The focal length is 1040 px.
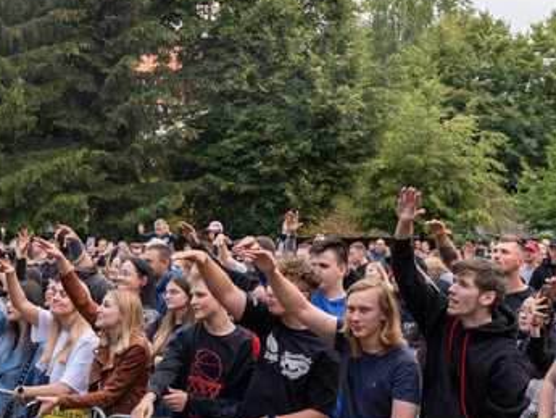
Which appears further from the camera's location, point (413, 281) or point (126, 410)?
point (126, 410)

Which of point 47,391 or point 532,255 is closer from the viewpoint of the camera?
point 47,391

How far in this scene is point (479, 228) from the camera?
125 ft

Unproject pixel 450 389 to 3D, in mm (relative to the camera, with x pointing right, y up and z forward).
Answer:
(815, -853, 4851)

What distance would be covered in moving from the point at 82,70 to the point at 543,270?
22.9m

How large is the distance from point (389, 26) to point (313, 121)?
30001 mm

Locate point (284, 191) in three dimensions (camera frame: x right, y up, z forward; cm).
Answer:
(21, 56, 3371)

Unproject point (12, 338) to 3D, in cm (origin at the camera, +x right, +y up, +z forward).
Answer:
(-191, -92, 739)

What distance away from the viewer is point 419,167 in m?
34.0

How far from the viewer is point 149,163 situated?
3236 cm

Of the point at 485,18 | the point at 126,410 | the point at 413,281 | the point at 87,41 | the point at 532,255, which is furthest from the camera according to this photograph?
the point at 485,18

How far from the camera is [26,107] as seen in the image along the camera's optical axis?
30102mm

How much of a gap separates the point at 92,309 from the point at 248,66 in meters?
27.7

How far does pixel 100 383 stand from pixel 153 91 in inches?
1043

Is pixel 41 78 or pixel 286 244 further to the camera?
pixel 41 78

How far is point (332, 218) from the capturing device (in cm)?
3728

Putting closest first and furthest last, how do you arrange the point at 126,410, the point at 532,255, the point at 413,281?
the point at 413,281 → the point at 126,410 → the point at 532,255

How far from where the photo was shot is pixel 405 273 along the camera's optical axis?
5018 millimetres

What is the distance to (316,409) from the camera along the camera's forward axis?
519cm

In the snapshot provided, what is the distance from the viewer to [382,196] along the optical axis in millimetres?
34644

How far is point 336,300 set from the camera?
256 inches

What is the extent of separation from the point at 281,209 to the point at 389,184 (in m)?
3.71

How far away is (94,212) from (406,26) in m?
34.8
